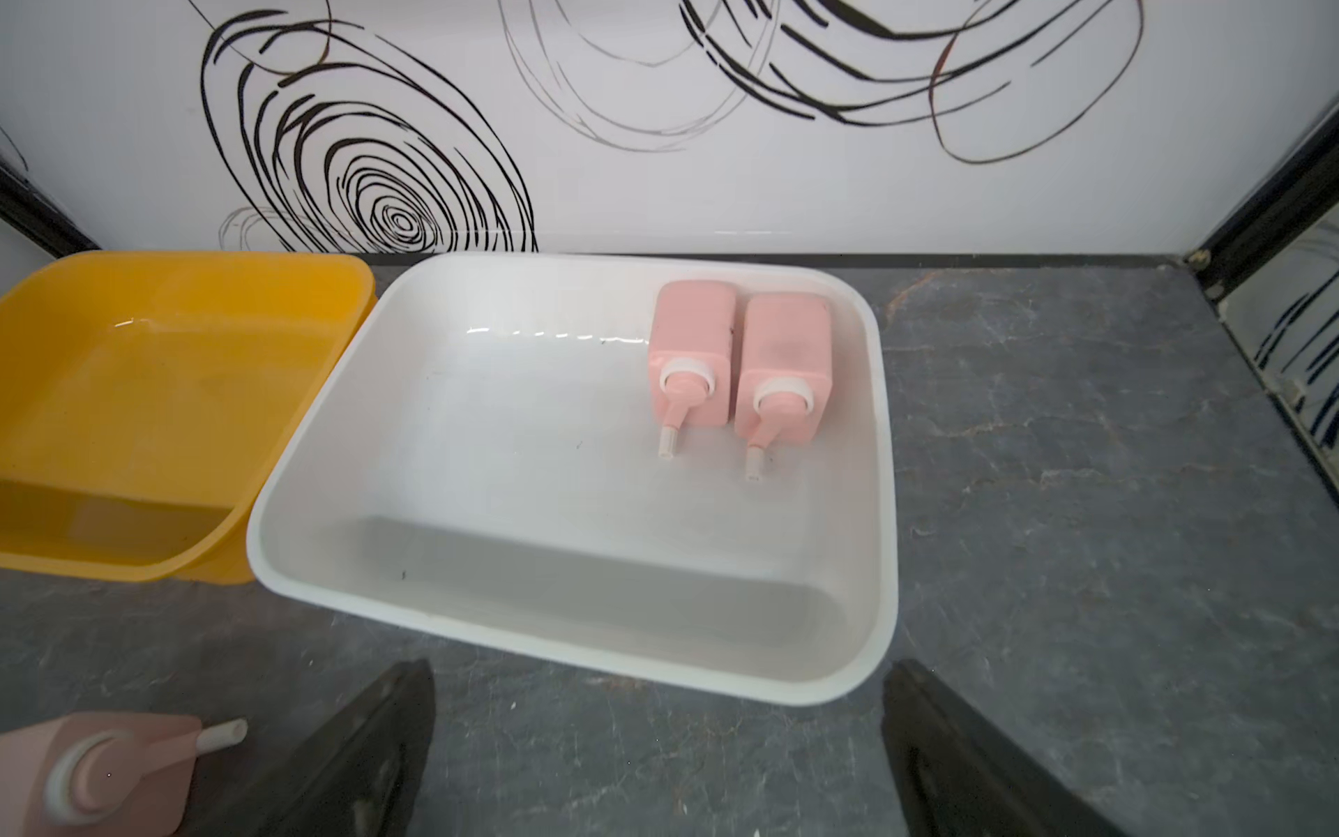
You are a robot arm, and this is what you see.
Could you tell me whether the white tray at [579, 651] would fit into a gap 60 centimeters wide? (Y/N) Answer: Y
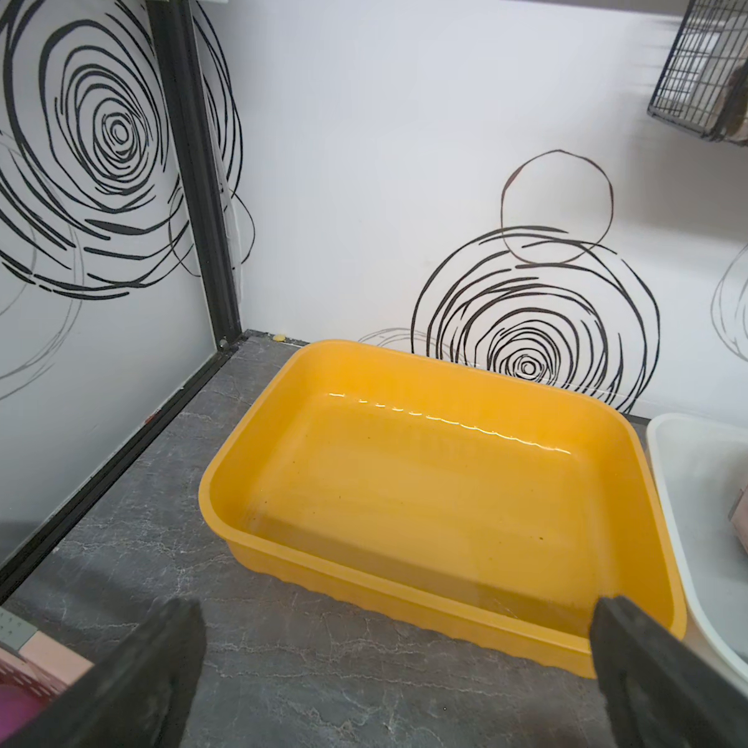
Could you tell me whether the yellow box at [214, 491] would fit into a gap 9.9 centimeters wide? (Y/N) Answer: N
